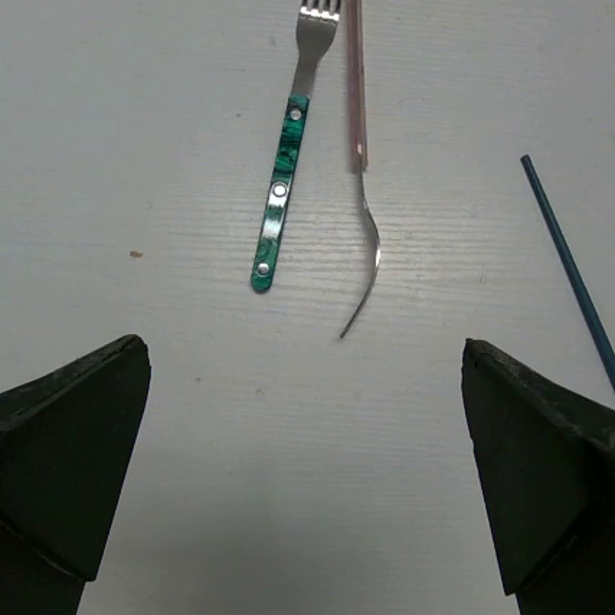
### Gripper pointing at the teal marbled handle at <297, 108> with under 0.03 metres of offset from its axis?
No.

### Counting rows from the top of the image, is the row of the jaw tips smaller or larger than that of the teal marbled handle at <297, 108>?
Larger.

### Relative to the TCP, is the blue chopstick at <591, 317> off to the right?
Yes.

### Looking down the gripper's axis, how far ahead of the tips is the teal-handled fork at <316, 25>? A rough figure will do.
Approximately 26 centimetres.

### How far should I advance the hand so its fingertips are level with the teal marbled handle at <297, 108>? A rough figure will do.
Approximately 20 centimetres.

